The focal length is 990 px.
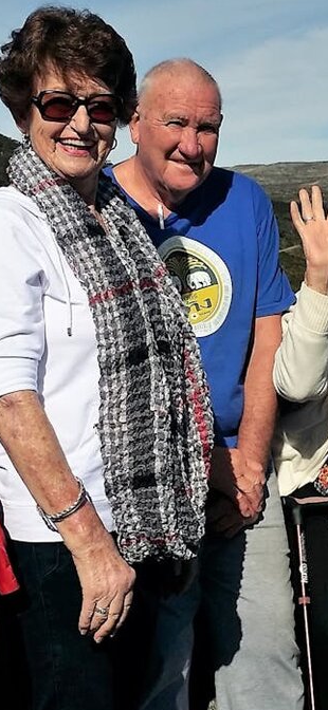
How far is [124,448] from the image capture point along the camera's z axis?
264 centimetres

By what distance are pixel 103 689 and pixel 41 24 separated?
71.9 inches

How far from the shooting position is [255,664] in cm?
352

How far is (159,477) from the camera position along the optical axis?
268cm

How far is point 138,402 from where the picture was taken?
2.67 m

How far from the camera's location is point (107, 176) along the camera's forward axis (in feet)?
10.6

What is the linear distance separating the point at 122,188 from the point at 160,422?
1.18 metres

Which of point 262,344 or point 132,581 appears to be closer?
point 132,581

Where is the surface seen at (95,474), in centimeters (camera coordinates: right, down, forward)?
(-18, 32, 267)

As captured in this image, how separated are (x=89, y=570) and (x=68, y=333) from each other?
62cm

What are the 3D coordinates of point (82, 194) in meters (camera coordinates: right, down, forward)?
(-0.24, -0.47, 2.89)

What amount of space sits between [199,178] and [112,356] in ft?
3.57

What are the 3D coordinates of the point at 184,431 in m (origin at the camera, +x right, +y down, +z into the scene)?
(0.06, 0.22, 2.85)

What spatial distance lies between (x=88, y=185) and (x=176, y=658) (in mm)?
1600

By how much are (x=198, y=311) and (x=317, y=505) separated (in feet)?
2.95

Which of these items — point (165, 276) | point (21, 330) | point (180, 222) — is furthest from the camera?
point (180, 222)

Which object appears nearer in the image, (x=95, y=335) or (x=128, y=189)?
(x=95, y=335)

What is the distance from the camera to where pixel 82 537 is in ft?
8.33

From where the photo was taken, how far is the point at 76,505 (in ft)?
8.30

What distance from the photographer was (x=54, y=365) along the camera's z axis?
2613mm

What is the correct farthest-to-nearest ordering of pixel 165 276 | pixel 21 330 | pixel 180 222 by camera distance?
pixel 180 222
pixel 165 276
pixel 21 330

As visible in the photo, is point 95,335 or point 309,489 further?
point 309,489

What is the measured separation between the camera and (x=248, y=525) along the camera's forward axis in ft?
11.8
